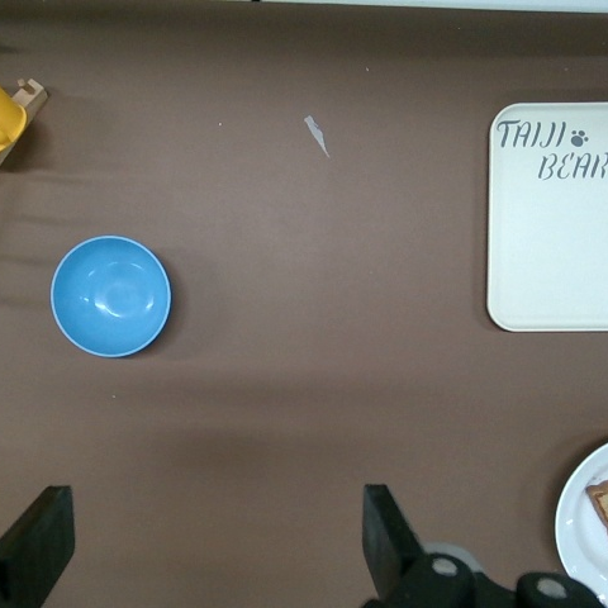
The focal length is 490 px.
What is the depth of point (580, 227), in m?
0.572
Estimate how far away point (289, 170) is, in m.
0.581
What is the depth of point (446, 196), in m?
0.576
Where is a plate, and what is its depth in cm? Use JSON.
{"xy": [569, 164], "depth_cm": 56.9}
